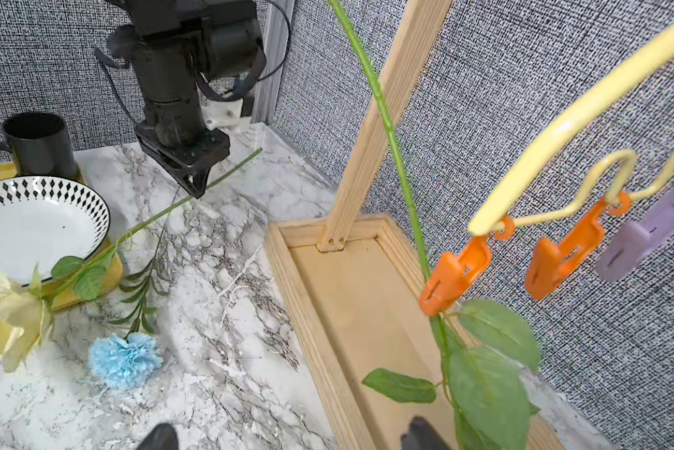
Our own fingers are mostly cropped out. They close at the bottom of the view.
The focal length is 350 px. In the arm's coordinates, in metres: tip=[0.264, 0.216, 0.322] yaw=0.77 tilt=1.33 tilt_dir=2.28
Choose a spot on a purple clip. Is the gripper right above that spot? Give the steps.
Purple clip: pixel (641, 236)
Spot straight below the gripper: below the image
Offset right in the image ≈ 0.200 m
Offset up in the image ≈ 0.117 m
Image right, in the arm's axes = (cos(yaw), sin(yaw)) = (cos(0.77), sin(0.77)) = (0.718, 0.696)
Image up, in the arm's axes = (-sin(yaw), cos(yaw)) = (-0.696, 0.718)
Move = offset right × image right + offset up × image up = 0.200 × (0.718, 0.696) + 0.117 × (-0.696, 0.718) = (0.062, 0.223) m
New position = tip + move = (0.264, 0.216) + (0.062, 0.223) = (0.326, 0.439) m
Distance to move = √(0.062² + 0.223²) = 0.231 m
Lined up (within 0.02 m)? 0.231 ≥ 0.02, so no
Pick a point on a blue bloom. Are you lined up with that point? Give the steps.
Blue bloom: pixel (123, 362)
Spot straight below the gripper: below the image
Offset right in the image ≈ -0.126 m
Offset up in the image ≈ 0.165 m
Image right, in the arm's axes = (cos(yaw), sin(yaw)) = (cos(0.77), sin(0.77)) = (0.718, 0.696)
Image up, in the arm's axes = (-sin(yaw), cos(yaw)) = (-0.696, 0.718)
Move = offset right × image right + offset up × image up = -0.126 × (0.718, 0.696) + 0.165 × (-0.696, 0.718) = (-0.205, 0.031) m
New position = tip + move = (0.264, 0.216) + (-0.205, 0.031) = (0.059, 0.247) m
Distance to move = √((-0.205)² + 0.031²) = 0.207 m
Lined up (within 0.02 m)? 0.207 ≥ 0.02, so no
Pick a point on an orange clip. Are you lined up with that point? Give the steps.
Orange clip: pixel (555, 262)
Spot straight below the gripper: below the image
Offset right in the image ≈ 0.154 m
Offset up in the image ≈ 0.108 m
Image right, in the arm's axes = (cos(yaw), sin(yaw)) = (cos(0.77), sin(0.77)) = (0.718, 0.696)
Image up, in the arm's axes = (-sin(yaw), cos(yaw)) = (-0.696, 0.718)
Move = offset right × image right + offset up × image up = 0.154 × (0.718, 0.696) + 0.108 × (-0.696, 0.718) = (0.035, 0.185) m
New position = tip + move = (0.264, 0.216) + (0.035, 0.185) = (0.299, 0.401) m
Distance to move = √(0.035² + 0.185²) = 0.188 m
Lined up (within 0.02 m)? 0.188 ≥ 0.02, so no
